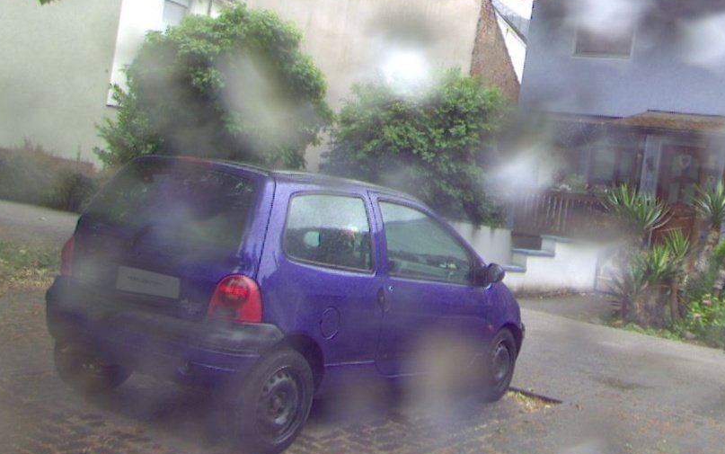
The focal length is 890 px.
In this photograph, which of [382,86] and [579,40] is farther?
[382,86]

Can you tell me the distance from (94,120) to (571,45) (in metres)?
15.1

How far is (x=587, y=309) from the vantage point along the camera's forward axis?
12672mm

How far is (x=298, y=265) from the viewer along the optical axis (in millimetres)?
4694

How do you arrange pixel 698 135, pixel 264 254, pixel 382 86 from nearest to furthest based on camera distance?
pixel 264 254 → pixel 698 135 → pixel 382 86

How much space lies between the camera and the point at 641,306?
11.6 metres

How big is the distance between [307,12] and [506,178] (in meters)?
8.05

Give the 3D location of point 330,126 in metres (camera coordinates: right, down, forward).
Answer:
(-0.66, -2.09, 19.24)

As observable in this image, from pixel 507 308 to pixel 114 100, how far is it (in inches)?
704

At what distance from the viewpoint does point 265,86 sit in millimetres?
18124

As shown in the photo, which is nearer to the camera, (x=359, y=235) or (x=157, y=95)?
(x=359, y=235)

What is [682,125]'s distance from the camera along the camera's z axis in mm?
15423

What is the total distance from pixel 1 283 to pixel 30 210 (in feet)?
29.0

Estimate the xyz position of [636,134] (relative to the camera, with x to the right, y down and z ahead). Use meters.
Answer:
(5.14, -1.66, 16.05)

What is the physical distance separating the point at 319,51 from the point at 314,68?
4121 millimetres

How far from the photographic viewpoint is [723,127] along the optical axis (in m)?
15.2

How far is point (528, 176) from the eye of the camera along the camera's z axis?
1945 centimetres

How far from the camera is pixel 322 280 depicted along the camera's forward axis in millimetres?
4876

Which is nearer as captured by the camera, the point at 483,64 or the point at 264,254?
the point at 264,254

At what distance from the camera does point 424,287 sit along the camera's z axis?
5.59 meters

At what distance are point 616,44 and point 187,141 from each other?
9161 mm

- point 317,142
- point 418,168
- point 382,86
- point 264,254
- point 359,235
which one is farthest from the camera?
point 382,86

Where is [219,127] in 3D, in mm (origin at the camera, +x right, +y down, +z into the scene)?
(-2831, -1946, 18476)
